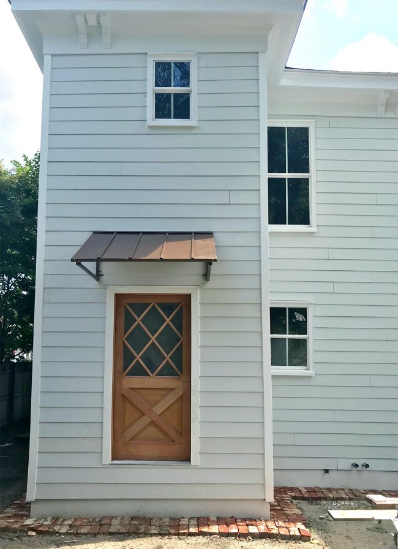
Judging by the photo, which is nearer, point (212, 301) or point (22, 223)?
point (212, 301)

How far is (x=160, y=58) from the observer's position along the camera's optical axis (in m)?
5.77

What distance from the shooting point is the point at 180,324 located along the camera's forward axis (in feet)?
17.7

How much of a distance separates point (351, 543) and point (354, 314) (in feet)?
9.84

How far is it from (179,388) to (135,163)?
270 cm

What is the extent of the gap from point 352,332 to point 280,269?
4.48ft

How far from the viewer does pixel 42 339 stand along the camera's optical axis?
530 centimetres

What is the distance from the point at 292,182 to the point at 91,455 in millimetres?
4726

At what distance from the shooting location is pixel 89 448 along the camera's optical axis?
512 centimetres

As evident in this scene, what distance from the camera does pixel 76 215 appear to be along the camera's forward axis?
5.52 m

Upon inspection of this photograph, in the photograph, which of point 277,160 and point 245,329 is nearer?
point 245,329

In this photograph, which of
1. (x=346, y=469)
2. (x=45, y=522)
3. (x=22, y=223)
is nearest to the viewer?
(x=45, y=522)

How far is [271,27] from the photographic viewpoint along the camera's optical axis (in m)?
5.68

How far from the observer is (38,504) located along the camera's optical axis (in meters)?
5.06

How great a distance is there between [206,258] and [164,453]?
7.38 feet

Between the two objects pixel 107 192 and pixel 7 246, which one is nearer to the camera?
pixel 107 192

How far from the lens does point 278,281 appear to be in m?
6.73

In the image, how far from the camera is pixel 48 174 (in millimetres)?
5578

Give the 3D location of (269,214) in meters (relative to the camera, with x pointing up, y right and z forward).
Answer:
(0.91, 1.07, 7.04)

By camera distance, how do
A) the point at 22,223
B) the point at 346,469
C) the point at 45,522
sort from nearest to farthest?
the point at 45,522 < the point at 346,469 < the point at 22,223

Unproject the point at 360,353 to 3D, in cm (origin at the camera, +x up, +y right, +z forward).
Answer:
(-112, 231, 664)

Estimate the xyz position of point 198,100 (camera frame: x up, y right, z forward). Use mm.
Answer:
(2122, -4, 5676)

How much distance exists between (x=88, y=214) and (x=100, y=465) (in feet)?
9.35
